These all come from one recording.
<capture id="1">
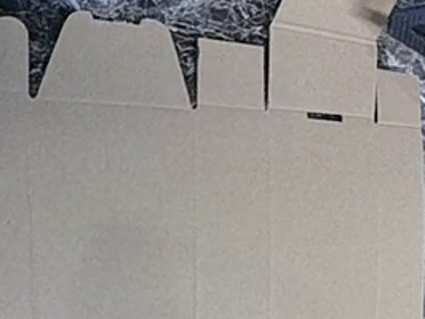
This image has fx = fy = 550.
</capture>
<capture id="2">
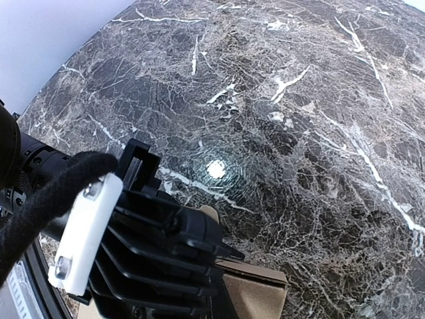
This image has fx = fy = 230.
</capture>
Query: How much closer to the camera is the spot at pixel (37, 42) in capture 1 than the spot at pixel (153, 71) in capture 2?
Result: 0.044 m
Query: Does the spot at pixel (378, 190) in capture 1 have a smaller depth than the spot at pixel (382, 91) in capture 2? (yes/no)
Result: no
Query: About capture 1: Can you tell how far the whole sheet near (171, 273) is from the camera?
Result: 0.290 m
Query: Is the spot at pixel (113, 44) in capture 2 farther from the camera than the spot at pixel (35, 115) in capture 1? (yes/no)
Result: yes
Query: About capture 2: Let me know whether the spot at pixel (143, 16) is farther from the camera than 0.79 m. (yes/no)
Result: no
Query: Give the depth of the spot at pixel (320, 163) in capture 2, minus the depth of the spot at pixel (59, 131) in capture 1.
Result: -0.077 m
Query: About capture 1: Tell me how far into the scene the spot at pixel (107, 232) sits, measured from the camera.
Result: 0.274 m
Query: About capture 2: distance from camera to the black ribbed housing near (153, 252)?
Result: 0.049 m
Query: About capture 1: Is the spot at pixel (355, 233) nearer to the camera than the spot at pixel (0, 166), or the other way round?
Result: the spot at pixel (0, 166)
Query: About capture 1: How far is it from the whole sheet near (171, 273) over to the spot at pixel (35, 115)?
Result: 0.110 m
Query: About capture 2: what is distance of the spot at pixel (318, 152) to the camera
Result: 0.193 m
